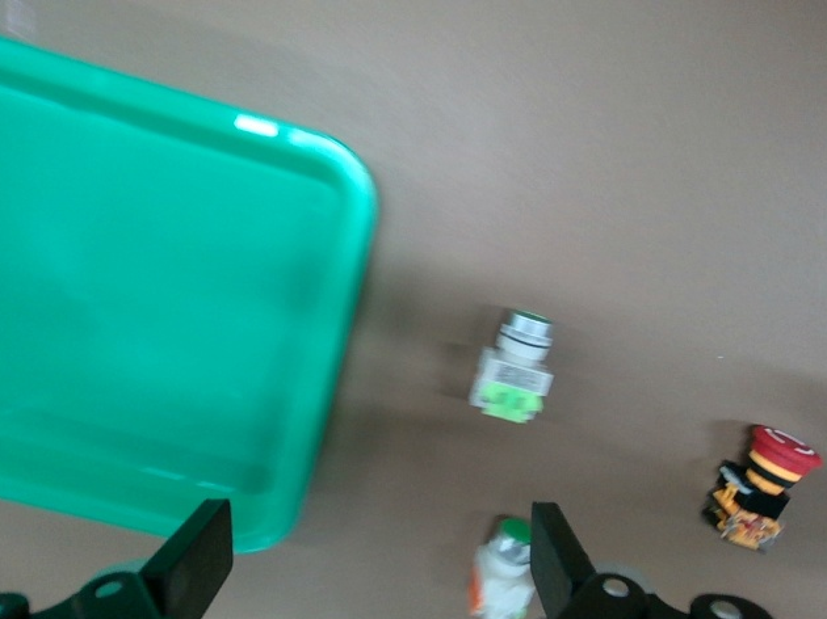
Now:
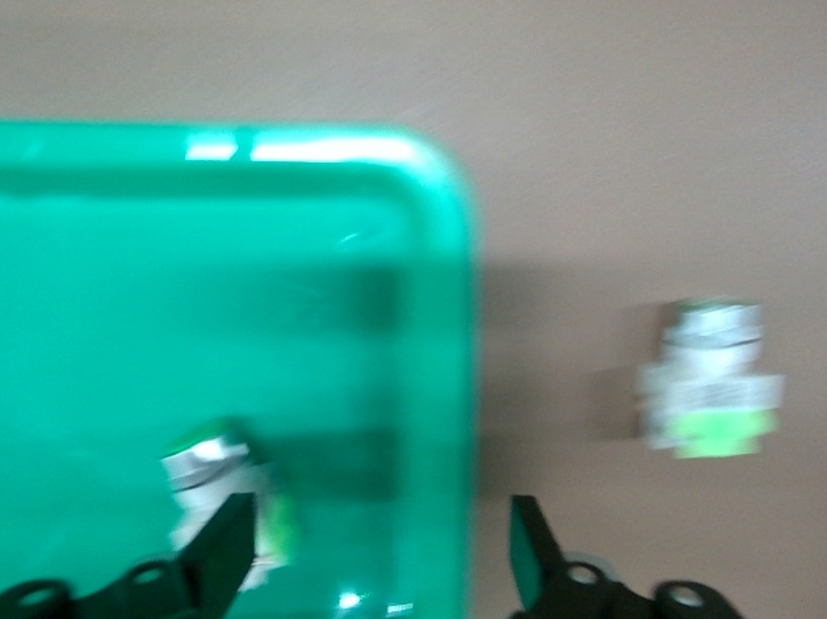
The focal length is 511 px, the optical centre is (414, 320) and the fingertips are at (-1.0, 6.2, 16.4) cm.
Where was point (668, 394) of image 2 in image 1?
[487, 369]
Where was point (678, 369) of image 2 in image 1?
[498, 353]
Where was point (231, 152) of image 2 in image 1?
[240, 126]
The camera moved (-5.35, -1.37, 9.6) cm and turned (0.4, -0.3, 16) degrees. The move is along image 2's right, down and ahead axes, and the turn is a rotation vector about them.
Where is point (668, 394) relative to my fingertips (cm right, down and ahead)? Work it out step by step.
In image 1: (487, 369)
Lens distortion: small
With the camera's turn undone = (487, 369) rotated by (-0.4, 0.3, -16) degrees = (501, 350)
Disparity in x = 501 - 668 = -167 px
Pixels from centre = 501 - 414 = 87 px
Depth = (focal length * move right - pixels from centre * move ahead) / disparity = (511 * (-5.35) - 87 * 9.6) / (-167) = (-2733.85 - 835.2) / (-167) = -3569.05 / (-167) = 21.4 cm
Right of the camera = (x - centre x) * depth / focal length = (668 - 414) * 21.4 / 511 = 10.6 cm
Down from the camera = (y - centre y) * depth / focal length = (394 - 320) * 21.4 / 511 = 3.1 cm
From the fingertips = (right, down, depth) - fingertips = (10.6, 3.1, 21.4) - (-1.0, 6.2, 16.4) = (11.6, -3.1, 5.0) cm
Between the fingers? no
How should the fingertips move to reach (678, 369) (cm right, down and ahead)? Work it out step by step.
In image 1: (498, 353)
Lens distortion: small
With the camera's turn undone = (498, 353) rotated by (-0.4, 0.3, -16) degrees = (507, 332)
Disparity in x = 507 - 678 = -171 px
Pixels from centre = 507 - 414 = 93 px
Depth = (focal length * move right - pixels from centre * move ahead) / disparity = (511 * (-5.35) - 93 * 9.6) / (-171) = (-2733.85 - 892.8) / (-171) = -3626.65 / (-171) = 21.2 cm
Right of the camera = (x - centre x) * depth / focal length = (678 - 414) * 21.2 / 511 = 11.0 cm
Down from the camera = (y - centre y) * depth / focal length = (369 - 320) * 21.2 / 511 = 2.0 cm
From the fingertips = (right, down, depth) - fingertips = (11.0, 2.0, 21.2) - (-1.0, 6.2, 16.4) = (12.0, -4.2, 4.8) cm
Between the fingers? no
